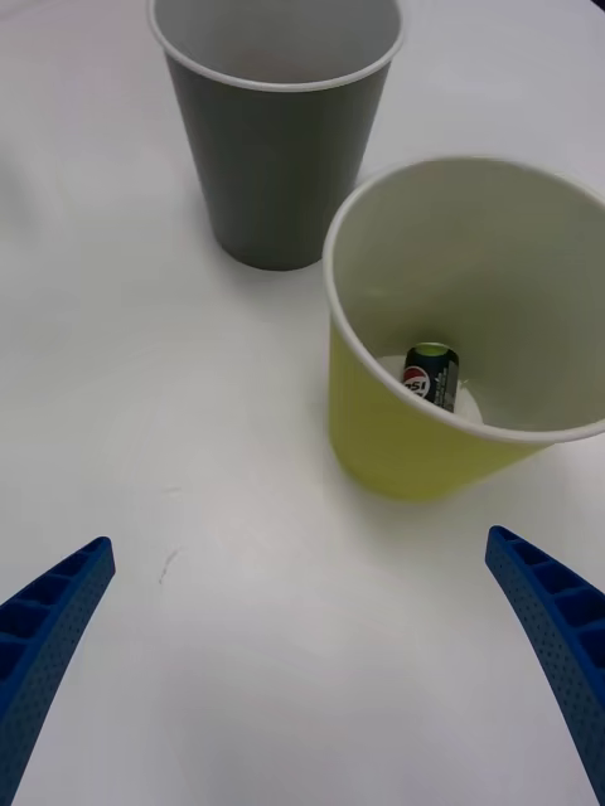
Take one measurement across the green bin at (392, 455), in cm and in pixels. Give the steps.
True span ~ 22.9 cm
Opposite edges: (463, 158), (463, 486)
Span in pixels = 486 - 158 = 328 px
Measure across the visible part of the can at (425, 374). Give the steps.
True span ~ 5.1 cm
Opposite edges: (402, 372), (458, 379)
Span in pixels = sqrt((458 - 402)**2 + (379 - 372)**2) = 56 px
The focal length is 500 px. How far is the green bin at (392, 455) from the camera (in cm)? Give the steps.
Depth = focal length * true span / span in pixels = 500 * 22.9 / 328 = 34.9 cm
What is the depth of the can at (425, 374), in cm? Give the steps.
Depth = focal length * true span / span in pixels = 500 * 5.1 / 56 = 45.5 cm
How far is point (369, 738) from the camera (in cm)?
37.9
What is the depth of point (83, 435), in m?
0.469
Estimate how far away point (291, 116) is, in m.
0.364
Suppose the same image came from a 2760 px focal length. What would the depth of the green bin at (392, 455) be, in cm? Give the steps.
Depth = focal length * true span / span in pixels = 2760 * 22.9 / 328 = 192.7 cm
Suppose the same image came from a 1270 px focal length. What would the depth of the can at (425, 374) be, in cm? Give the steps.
Depth = focal length * true span / span in pixels = 1270 * 5.1 / 56 = 115.7 cm
